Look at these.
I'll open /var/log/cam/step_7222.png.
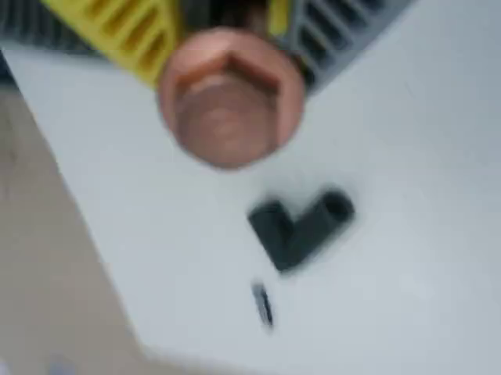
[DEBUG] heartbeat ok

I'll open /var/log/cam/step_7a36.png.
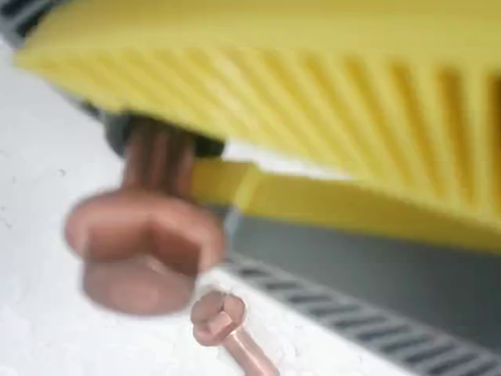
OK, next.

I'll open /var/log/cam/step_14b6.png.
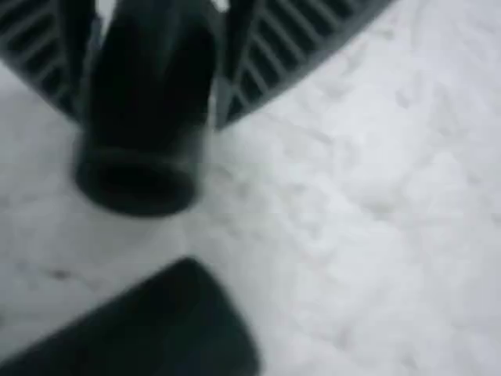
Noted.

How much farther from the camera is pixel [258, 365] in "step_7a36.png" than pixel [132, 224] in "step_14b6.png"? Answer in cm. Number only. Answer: 4.1
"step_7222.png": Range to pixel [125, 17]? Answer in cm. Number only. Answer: 7.5
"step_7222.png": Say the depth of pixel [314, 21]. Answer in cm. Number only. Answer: 7.4
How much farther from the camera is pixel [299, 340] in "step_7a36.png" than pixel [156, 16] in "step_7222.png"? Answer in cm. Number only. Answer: 10.6
